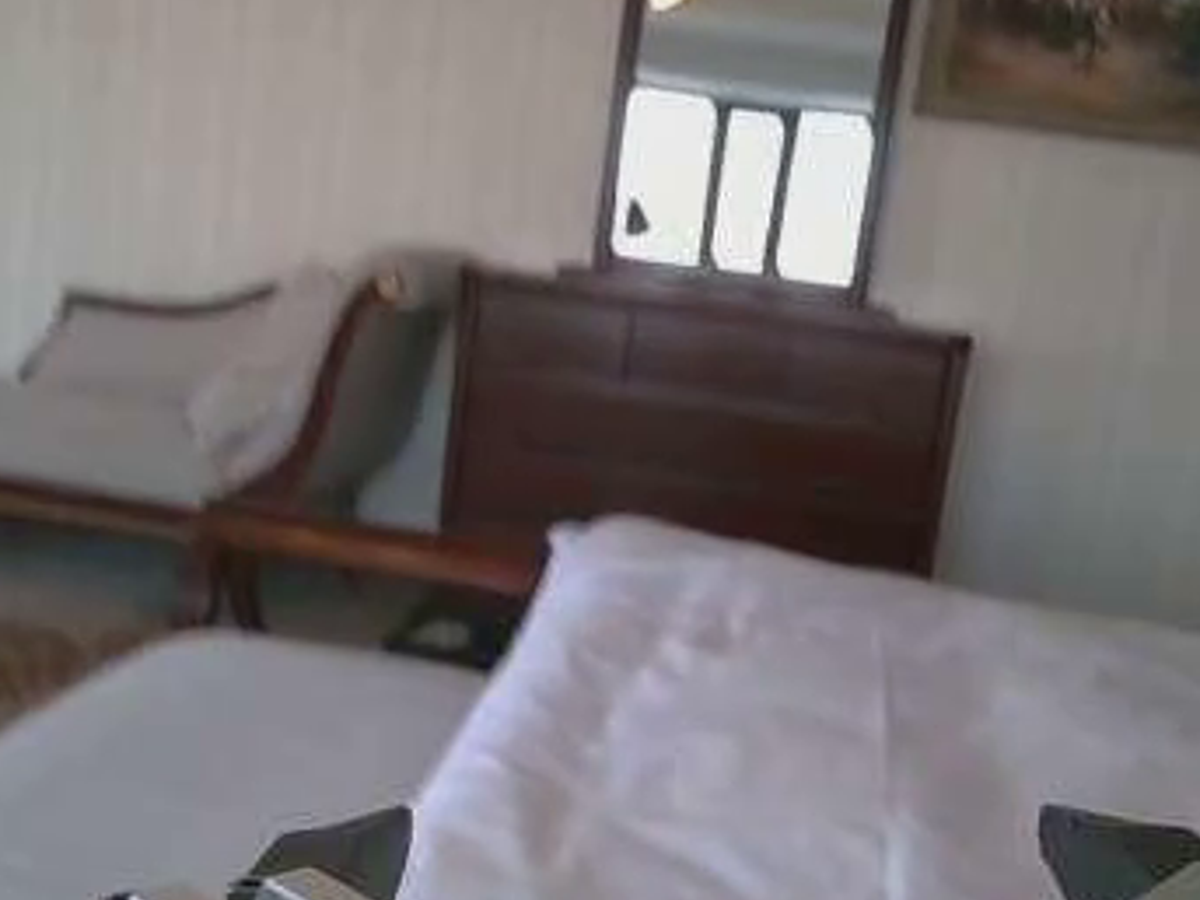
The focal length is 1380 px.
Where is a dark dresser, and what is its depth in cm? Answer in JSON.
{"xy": [736, 414], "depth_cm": 307.7}
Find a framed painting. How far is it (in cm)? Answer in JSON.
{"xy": [1103, 1], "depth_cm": 325.9}
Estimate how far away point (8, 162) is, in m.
3.612
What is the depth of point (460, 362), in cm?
312.3
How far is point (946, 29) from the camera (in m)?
3.306
